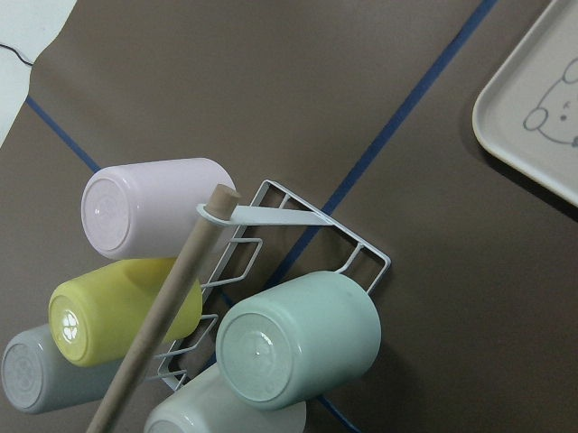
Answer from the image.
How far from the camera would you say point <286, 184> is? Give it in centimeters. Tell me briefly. Along the camera's viewing axis, point <286, 184> is 38.3 cm out.
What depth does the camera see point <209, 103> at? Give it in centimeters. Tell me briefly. The photo places point <209, 103> at a depth of 41.7 cm.
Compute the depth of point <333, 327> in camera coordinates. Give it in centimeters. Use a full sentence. The estimated depth of point <333, 327> from the camera is 22.6 cm.
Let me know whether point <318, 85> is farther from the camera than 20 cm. Yes
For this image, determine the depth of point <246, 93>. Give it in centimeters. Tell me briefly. Point <246, 93> sits 40.1 cm from the camera.
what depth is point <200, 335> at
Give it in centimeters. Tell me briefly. Point <200, 335> appears at a camera distance of 41.9 cm.
